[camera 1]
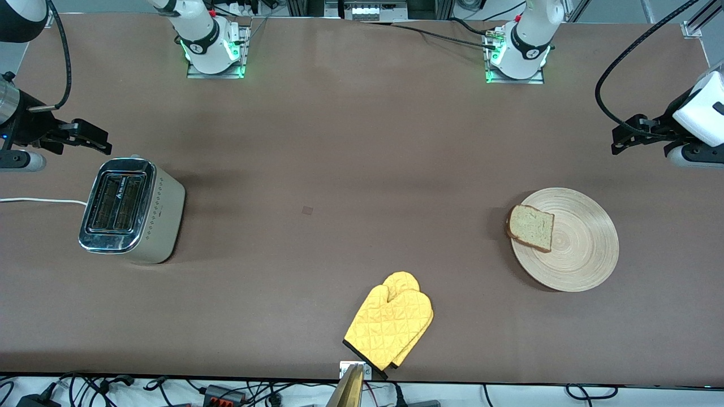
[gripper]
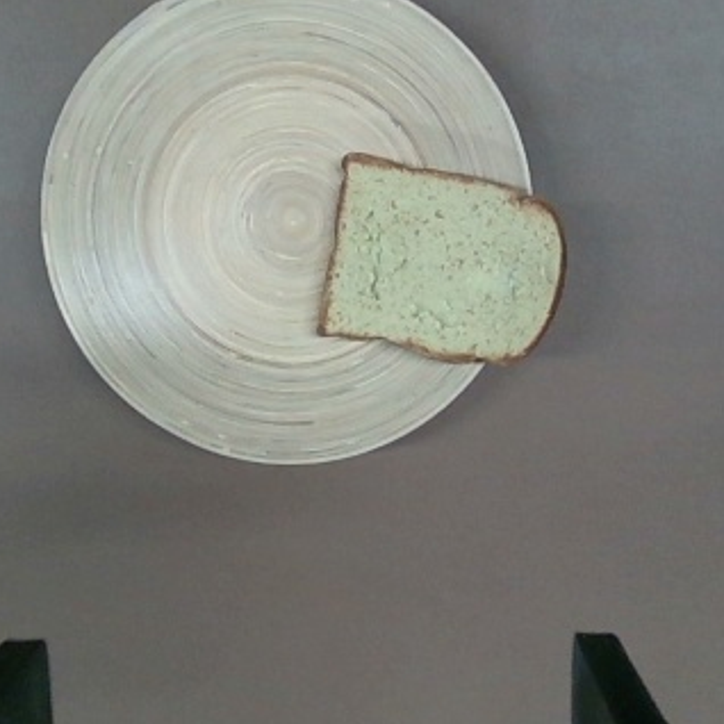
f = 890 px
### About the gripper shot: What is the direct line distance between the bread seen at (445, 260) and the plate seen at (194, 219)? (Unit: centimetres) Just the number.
16.4

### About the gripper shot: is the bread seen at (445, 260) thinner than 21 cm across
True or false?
true

